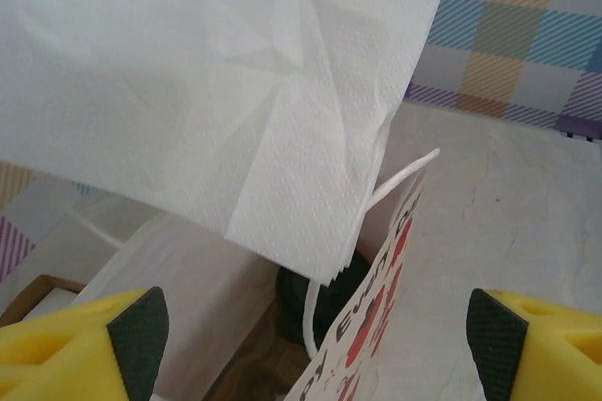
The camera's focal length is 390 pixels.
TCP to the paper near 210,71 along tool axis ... 0.05 m
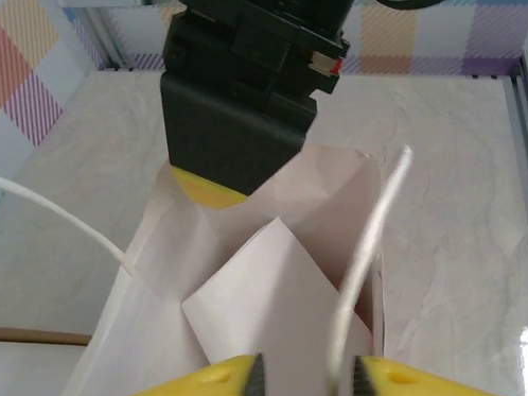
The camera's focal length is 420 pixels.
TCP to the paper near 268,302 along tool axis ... 0.14 m
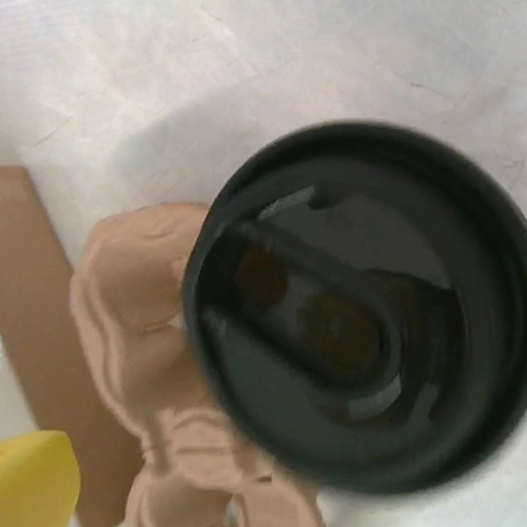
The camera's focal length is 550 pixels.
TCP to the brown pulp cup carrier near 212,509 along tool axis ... 0.12 m
